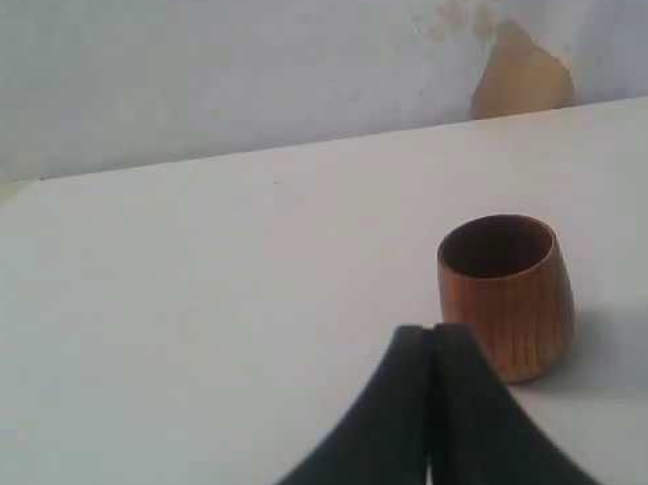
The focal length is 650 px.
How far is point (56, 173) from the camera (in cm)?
84.2
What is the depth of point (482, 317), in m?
0.329
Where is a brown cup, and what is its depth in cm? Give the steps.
Location: (504, 283)
Edge pixels: (485, 218), (525, 378)
Span in the image = √((525 - 485)² + (378 - 218)²) = 165 px
Real span ≈ 8.9 cm
Distance from the camera = focal length · real span / span in the image = 650 · 8.9 / 165 = 35.1 cm
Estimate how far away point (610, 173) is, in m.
0.551
